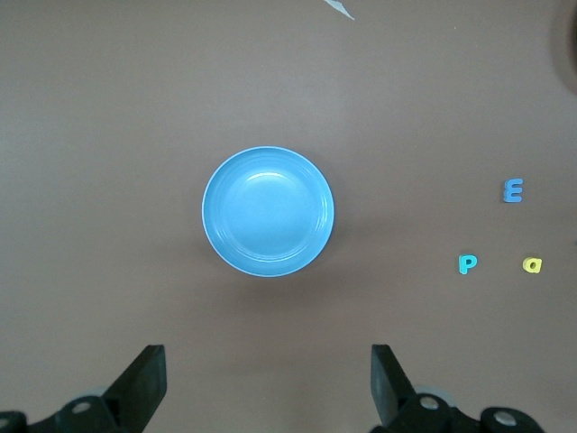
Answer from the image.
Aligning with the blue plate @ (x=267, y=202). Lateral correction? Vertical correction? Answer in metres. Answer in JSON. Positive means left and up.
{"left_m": 0.027, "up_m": 0.057}
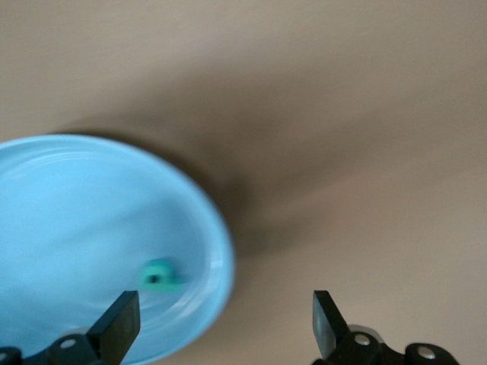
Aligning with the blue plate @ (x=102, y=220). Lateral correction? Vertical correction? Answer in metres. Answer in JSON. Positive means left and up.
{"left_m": 0.092, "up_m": 0.034}
